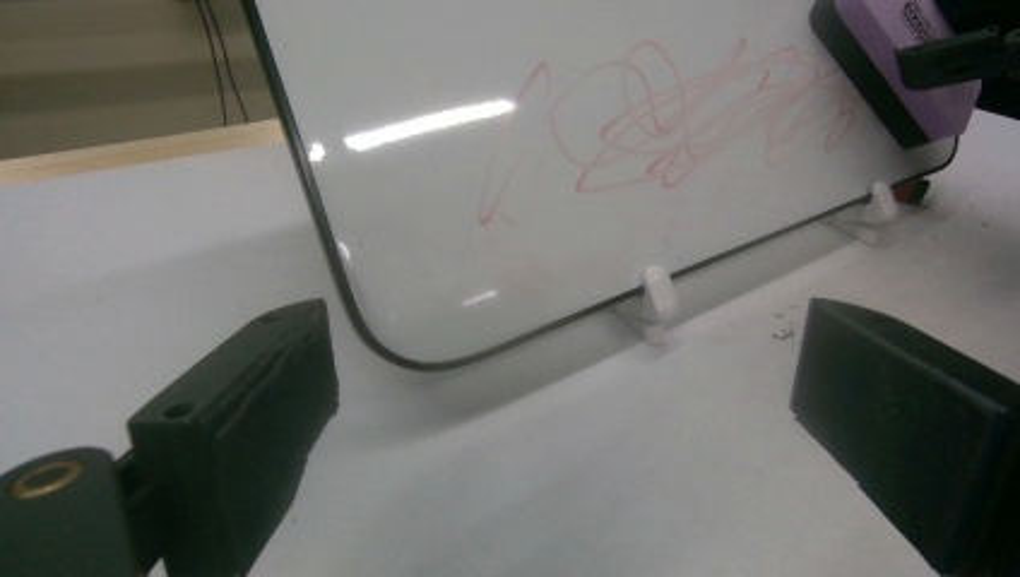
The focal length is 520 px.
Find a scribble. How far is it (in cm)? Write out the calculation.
Location: (638, 123)
Endpoints: (645, 41), (672, 188)
Span in the image = sqrt((672 - 645)^2 + (188 - 41)^2) = 149 px
Physical span ≈ 6.6 cm
Depth = focal length * physical span / span in the image = 520 * 6.6 / 149 = 23.0 cm
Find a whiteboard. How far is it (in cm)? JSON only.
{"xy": [547, 147], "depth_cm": 20.7}
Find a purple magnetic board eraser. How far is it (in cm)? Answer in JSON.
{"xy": [864, 30], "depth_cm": 26.8}
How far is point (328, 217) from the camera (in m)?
0.172
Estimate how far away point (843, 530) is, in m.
0.173
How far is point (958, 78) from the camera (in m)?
0.250
